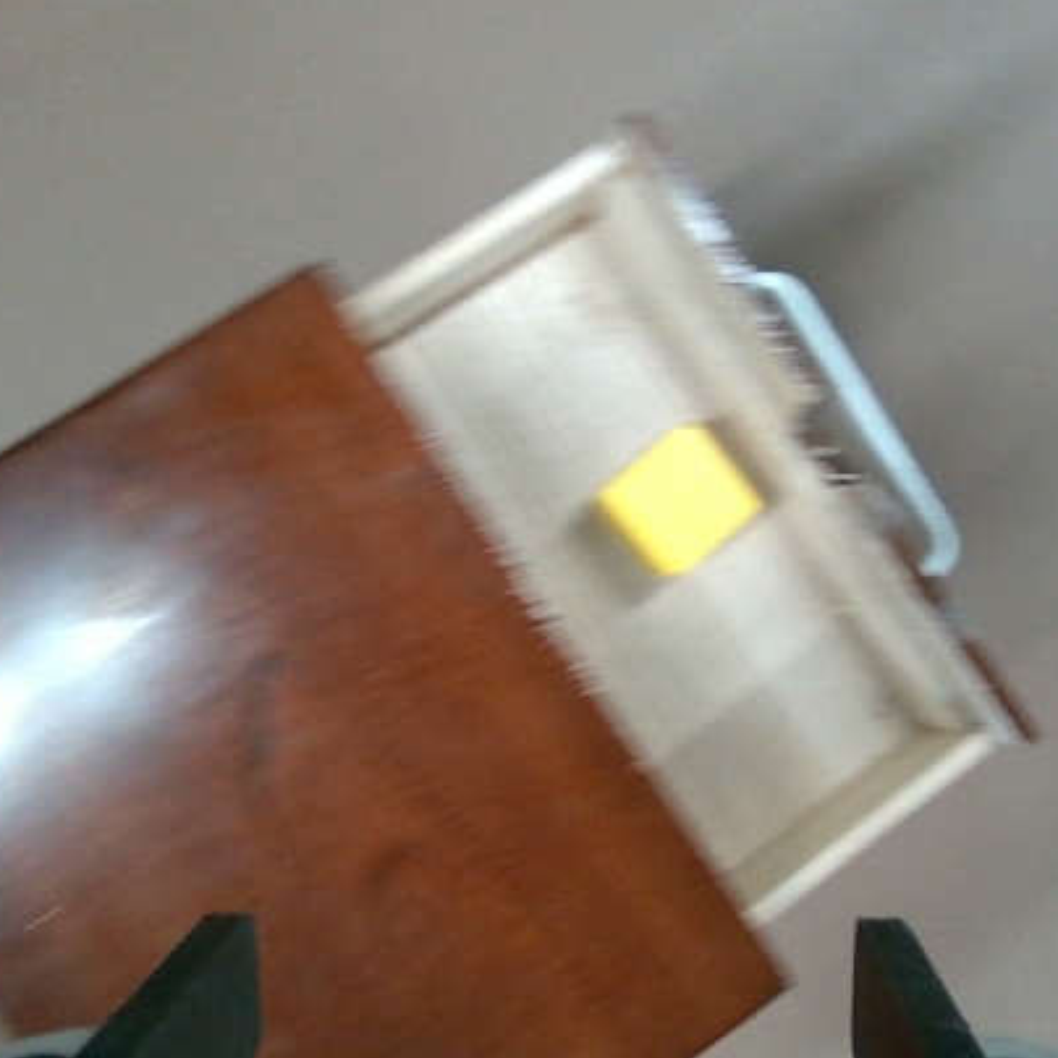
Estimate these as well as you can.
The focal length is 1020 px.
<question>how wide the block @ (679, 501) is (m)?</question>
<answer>Side to side, the width of the block @ (679, 501) is about 0.061 metres.</answer>
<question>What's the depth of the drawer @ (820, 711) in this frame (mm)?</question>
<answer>From where the picture was taken, the drawer @ (820, 711) is about 500 millimetres away.</answer>
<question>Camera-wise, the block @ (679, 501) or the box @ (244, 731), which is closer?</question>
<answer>Of the block @ (679, 501) and the box @ (244, 731), the one in front from the camera's view is the box.</answer>
